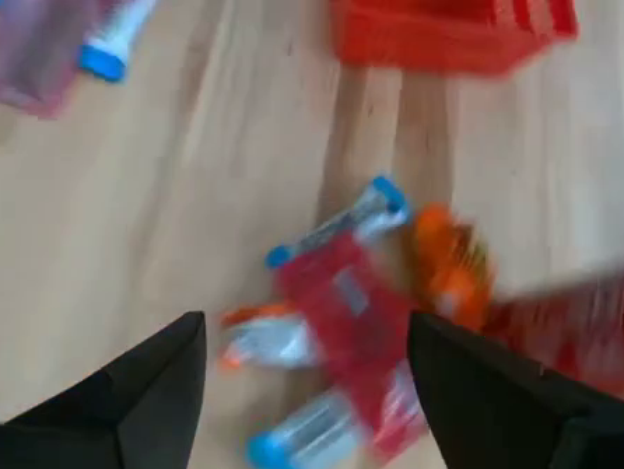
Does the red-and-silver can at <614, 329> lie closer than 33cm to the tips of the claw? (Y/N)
Y
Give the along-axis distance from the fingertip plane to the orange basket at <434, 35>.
~21.1cm
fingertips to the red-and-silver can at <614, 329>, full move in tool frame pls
Right: 12.1cm; down: 3.3cm; forward: 5.6cm
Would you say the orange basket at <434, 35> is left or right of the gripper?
Right
